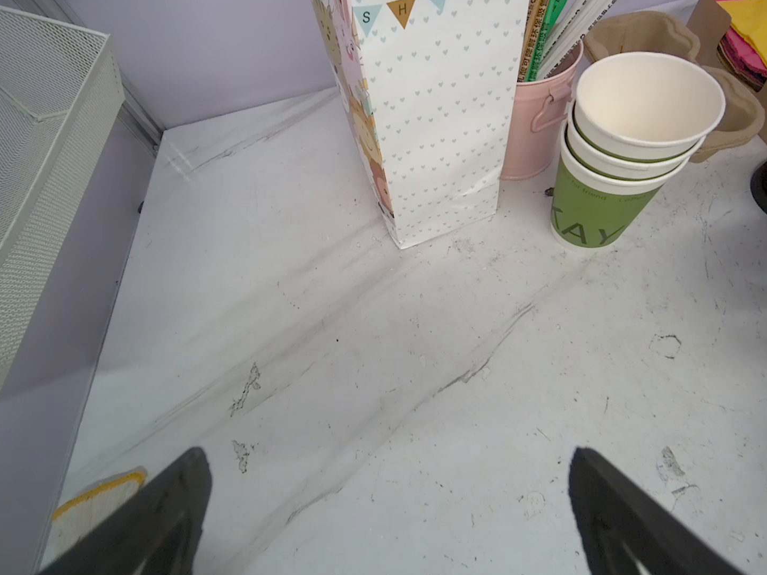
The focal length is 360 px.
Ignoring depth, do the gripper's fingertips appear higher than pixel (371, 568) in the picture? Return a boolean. True.
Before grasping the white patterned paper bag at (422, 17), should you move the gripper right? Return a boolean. True
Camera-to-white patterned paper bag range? The camera depth at the white patterned paper bag is 21.4 centimetres.
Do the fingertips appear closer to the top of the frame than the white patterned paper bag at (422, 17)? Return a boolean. False.
